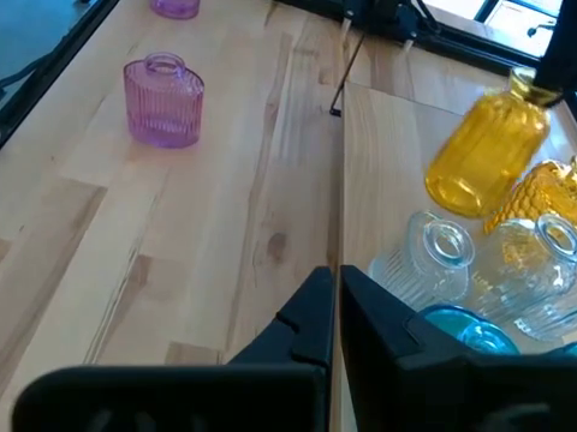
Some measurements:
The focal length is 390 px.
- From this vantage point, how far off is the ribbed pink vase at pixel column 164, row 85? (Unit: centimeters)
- 33.6 cm
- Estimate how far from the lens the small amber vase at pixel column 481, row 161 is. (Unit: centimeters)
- 29.6 cm
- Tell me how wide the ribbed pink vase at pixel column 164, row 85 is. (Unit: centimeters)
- 6.7 cm
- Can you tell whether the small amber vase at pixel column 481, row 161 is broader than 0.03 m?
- yes
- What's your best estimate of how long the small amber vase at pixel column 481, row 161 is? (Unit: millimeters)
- 108 mm
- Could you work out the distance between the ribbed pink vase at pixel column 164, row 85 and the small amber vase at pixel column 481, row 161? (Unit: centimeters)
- 26.8 cm
